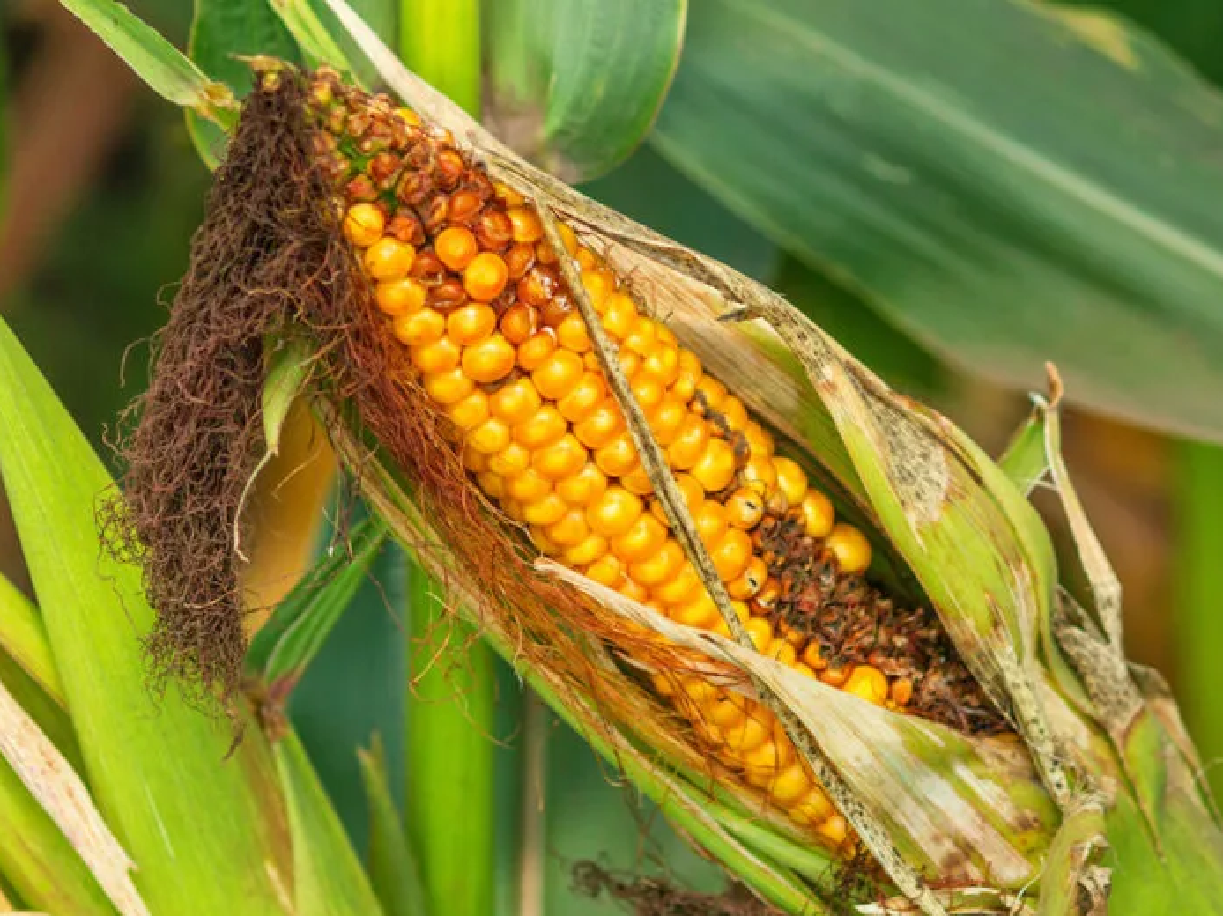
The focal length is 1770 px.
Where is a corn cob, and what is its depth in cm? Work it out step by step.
Position in the image: (587, 455)
Opposite edges: (312, 81), (929, 709)
Apparent size = √((929 − 312)² + (709 − 81)²) = 880 px
Real size ≈ 15.0 cm
Distance from the camera = focal length × real size / apparent size = 1770 × 15.0 / 880 = 30.2 cm
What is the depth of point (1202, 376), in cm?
43.7
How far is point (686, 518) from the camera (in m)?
0.302
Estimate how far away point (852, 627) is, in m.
0.330
